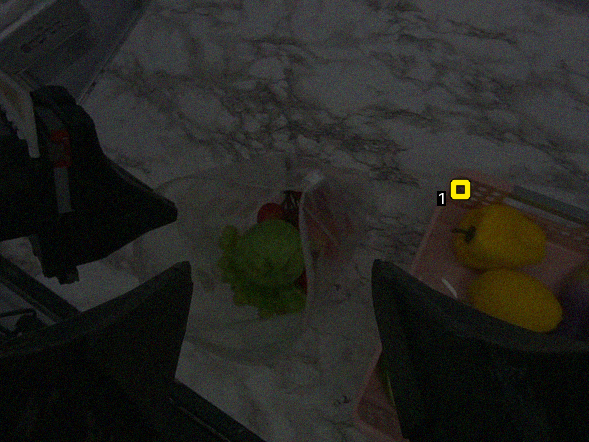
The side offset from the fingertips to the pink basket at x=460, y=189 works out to 19.7 cm to the right.
